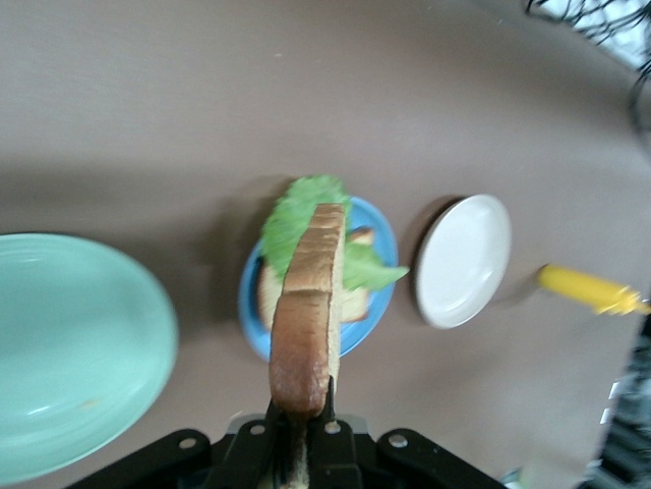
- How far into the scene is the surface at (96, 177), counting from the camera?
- 313 millimetres
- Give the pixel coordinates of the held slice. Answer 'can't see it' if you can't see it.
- (305, 306)
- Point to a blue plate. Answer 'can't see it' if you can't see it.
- (371, 316)
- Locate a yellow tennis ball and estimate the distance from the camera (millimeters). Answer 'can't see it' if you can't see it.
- can't see it
